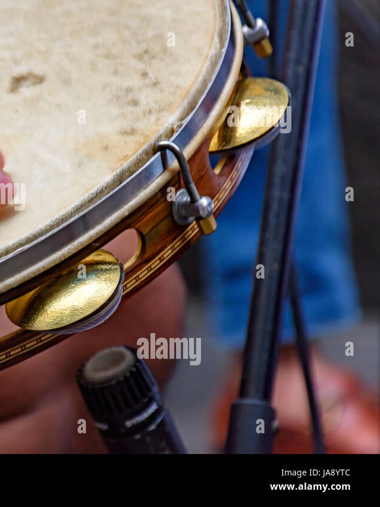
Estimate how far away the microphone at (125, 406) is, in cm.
130.9
